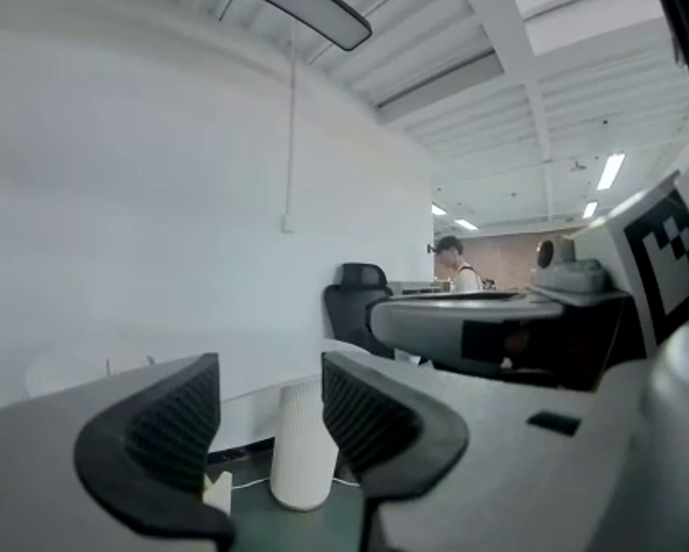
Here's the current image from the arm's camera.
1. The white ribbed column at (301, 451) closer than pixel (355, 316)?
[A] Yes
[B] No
[A]
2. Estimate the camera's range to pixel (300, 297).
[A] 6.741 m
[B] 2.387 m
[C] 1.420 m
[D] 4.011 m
[C]
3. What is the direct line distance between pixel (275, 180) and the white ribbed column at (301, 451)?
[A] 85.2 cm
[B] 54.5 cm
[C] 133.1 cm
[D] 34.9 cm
[C]
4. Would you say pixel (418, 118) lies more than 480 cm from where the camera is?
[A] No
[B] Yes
[A]
